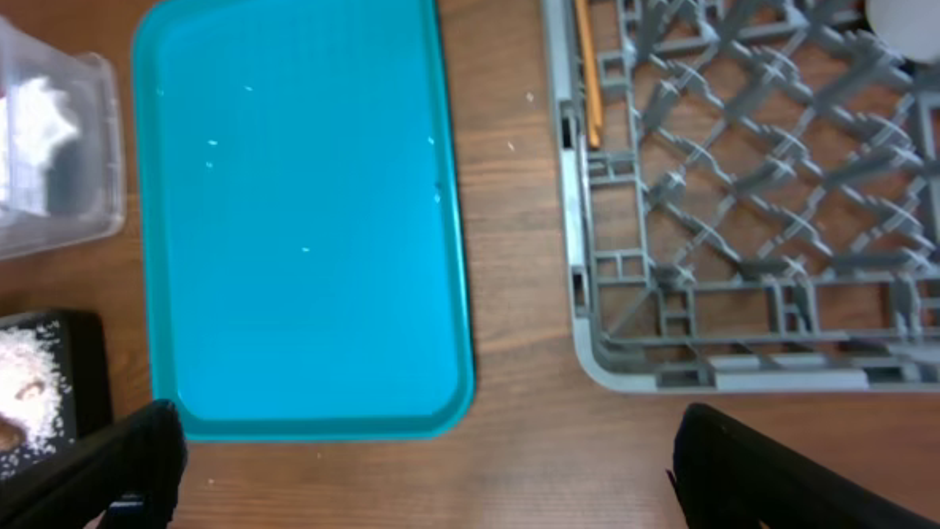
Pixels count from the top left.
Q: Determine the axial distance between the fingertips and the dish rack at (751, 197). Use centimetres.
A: 25.5
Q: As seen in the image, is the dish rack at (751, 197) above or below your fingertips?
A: Above.
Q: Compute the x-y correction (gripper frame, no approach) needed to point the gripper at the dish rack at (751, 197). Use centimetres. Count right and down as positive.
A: [21.7, 4.5]
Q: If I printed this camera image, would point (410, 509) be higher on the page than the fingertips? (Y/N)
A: N.
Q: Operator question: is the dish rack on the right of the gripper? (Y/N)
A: Y.
